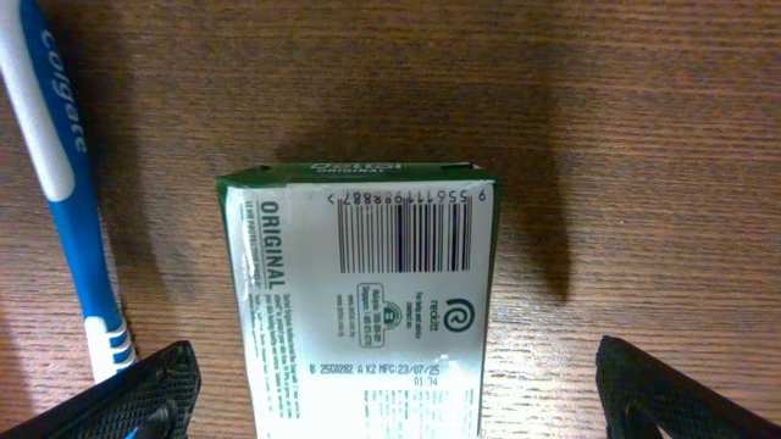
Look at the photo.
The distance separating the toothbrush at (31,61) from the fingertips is 10.3 cm.
